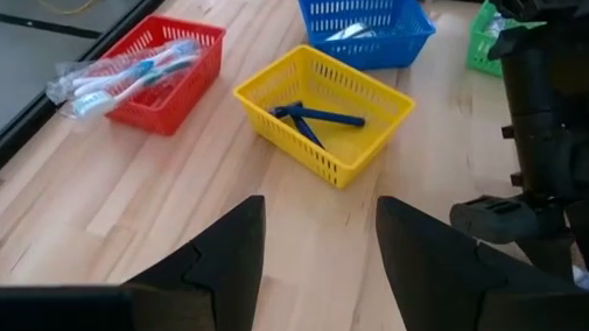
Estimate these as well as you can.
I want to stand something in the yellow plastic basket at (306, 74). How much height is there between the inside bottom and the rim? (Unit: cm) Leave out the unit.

5.5

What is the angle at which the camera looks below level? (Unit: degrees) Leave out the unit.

53

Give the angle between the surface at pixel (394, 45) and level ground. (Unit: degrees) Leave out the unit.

82

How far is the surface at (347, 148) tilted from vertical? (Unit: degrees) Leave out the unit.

90

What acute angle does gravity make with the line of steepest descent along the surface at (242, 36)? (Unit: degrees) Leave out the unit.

90

